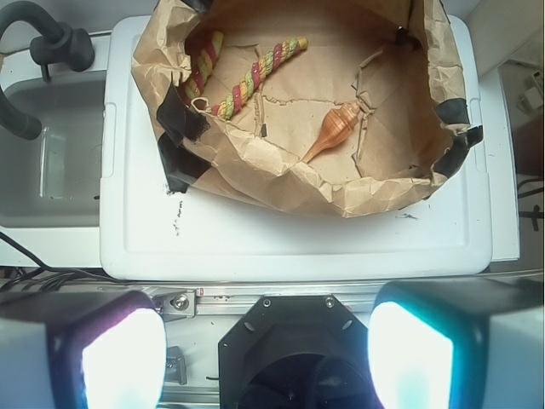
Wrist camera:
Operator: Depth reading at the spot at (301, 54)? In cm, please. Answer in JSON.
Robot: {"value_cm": 30.3}
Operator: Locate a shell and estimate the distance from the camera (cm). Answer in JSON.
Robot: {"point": [334, 128], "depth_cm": 27.8}
